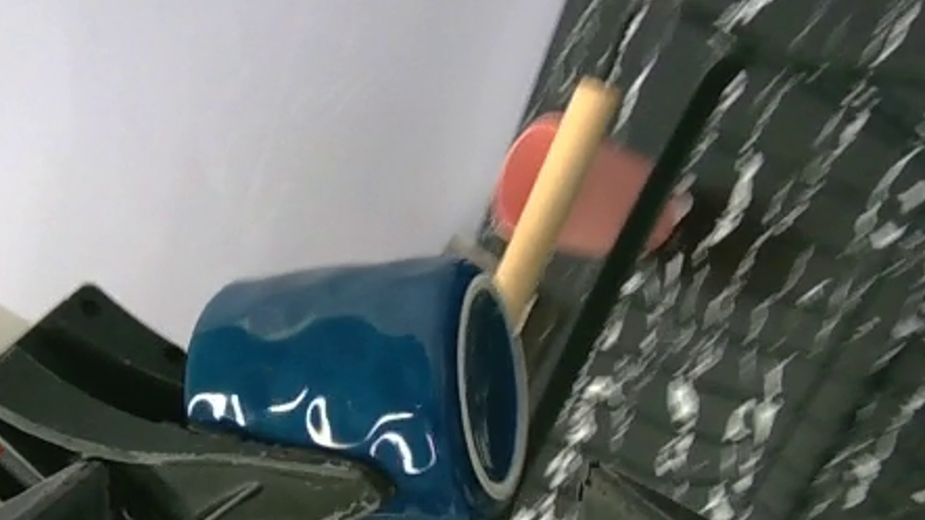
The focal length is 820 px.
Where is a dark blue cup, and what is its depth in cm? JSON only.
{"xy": [387, 366], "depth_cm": 22.2}
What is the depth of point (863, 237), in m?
0.427
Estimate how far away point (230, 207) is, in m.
0.749
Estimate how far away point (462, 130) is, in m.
0.781
